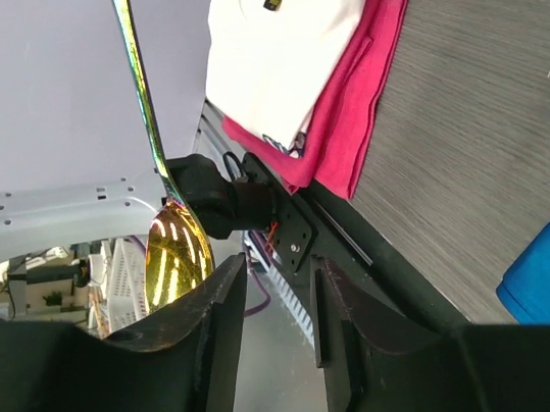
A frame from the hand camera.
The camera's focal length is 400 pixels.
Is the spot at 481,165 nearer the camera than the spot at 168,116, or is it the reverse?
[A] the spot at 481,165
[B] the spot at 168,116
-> [A]
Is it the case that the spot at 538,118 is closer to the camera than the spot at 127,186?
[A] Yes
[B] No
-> [A]
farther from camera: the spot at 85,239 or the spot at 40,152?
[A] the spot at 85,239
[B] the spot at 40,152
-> [B]
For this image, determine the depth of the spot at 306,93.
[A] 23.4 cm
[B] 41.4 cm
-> [B]
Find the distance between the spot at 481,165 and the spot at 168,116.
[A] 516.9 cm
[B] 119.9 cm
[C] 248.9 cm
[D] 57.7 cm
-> [D]
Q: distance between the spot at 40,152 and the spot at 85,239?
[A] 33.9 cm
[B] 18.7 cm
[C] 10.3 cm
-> [A]
